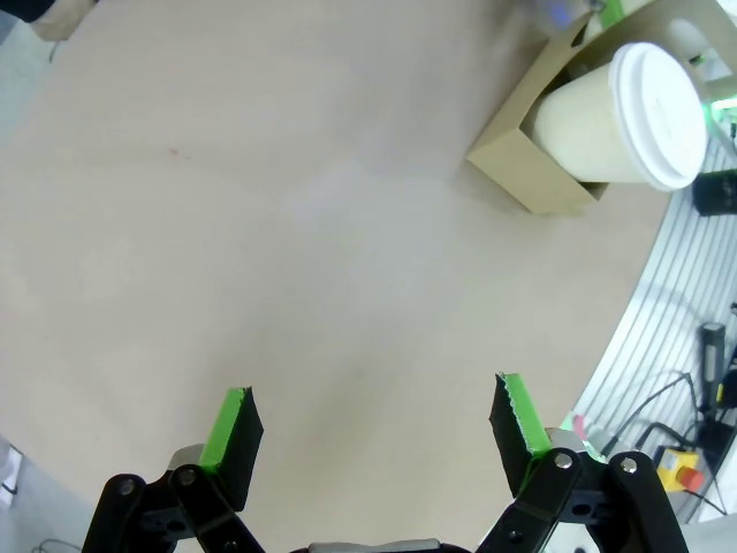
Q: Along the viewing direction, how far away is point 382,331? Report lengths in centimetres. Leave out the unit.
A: 33.3
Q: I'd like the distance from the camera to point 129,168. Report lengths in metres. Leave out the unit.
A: 0.288
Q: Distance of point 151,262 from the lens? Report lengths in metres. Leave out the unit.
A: 0.297
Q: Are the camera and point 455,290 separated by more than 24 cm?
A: yes
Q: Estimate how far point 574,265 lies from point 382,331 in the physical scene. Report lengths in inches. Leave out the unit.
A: 7.6
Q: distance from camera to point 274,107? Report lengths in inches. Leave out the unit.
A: 12.1
